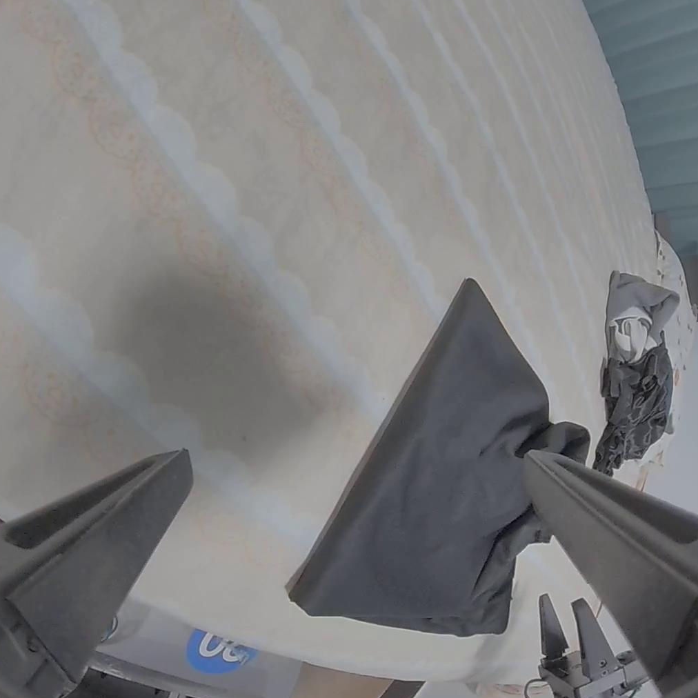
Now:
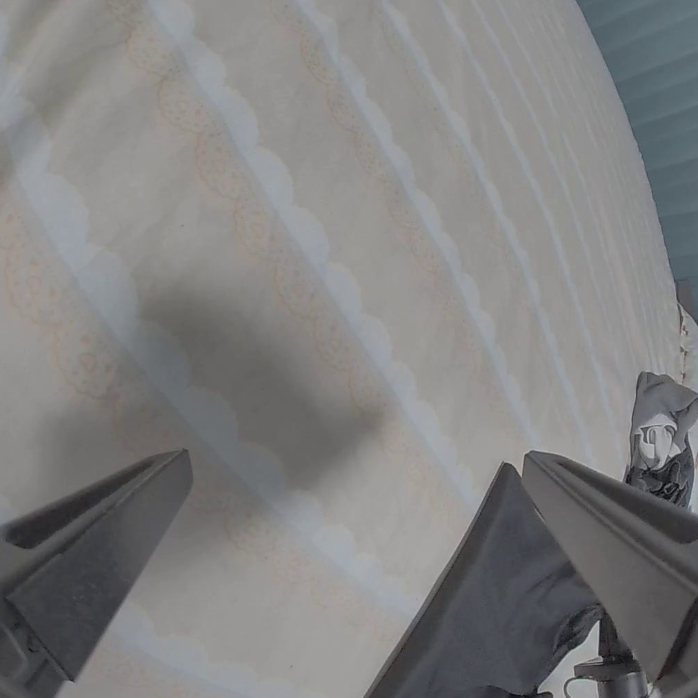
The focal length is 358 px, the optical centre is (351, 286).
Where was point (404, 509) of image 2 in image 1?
[361, 281]
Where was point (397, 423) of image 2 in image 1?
[348, 190]
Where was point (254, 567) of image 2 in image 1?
[203, 290]
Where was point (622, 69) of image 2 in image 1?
[597, 0]
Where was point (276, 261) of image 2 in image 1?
[235, 33]
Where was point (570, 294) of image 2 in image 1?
[528, 154]
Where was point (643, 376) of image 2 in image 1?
[616, 274]
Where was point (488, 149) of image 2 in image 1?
[435, 6]
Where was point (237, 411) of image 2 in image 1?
[196, 132]
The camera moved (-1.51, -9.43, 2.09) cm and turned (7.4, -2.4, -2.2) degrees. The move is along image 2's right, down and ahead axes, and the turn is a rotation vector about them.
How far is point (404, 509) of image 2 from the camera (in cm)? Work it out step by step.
In image 1: (361, 281)
Lens distortion: too large to triangulate
Depth ≈ 16.8 cm
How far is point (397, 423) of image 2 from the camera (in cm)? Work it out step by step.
In image 1: (348, 190)
Lens distortion: small
Corrected for the turn = (348, 190) rotated by (-7.4, 2.4, 2.2) degrees = (366, 238)
Shift in y = 238 − 423 = -185 px
Pixels from centre = 238 − 286 = -48 px
Depth = (focal length × move down − pixels from centre × move ahead) / shift = (358 × (-9.43) − (-48) × 2.09) / (-185) = (-3375.94 − (-100.32)) / (-185) = -3275.62 / (-185) = 17.7 cm
